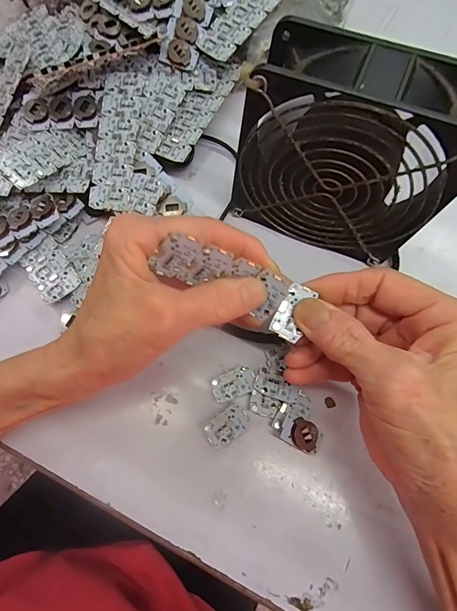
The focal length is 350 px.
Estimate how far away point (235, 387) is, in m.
0.229
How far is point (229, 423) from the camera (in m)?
0.223
